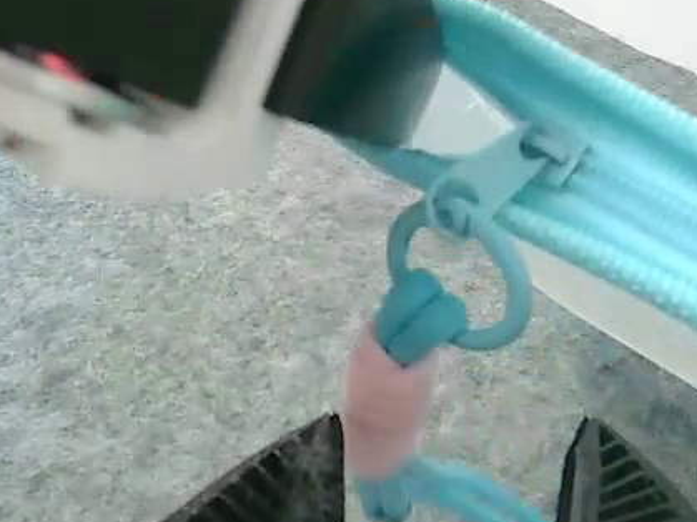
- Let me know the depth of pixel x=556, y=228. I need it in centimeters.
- 12.4 centimeters
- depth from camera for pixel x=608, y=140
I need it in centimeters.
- 12.5 centimeters
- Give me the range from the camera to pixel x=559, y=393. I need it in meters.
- 0.291 meters
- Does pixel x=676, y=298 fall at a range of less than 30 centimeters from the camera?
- Yes
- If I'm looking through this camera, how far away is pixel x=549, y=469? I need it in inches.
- 10.6 inches
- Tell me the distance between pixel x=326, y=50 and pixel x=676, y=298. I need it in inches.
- 2.7 inches
